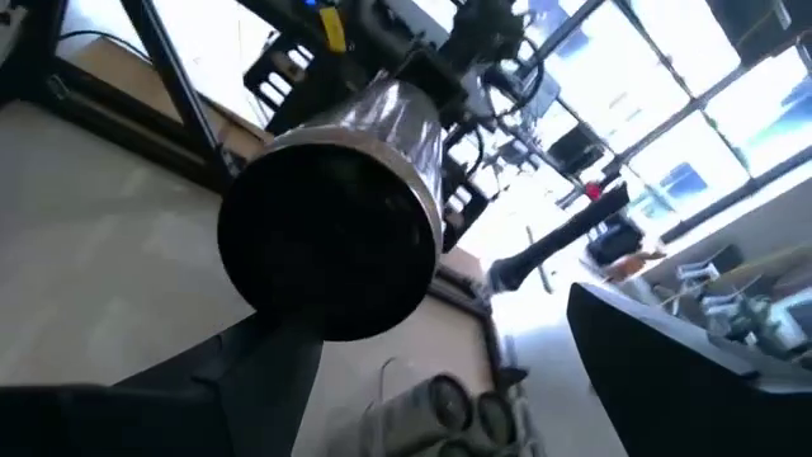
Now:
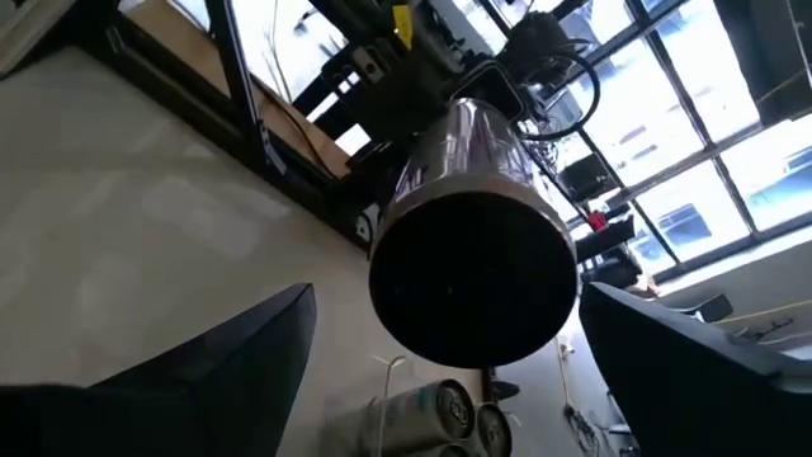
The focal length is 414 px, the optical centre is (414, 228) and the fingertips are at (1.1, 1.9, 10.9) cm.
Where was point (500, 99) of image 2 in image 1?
[432, 81]
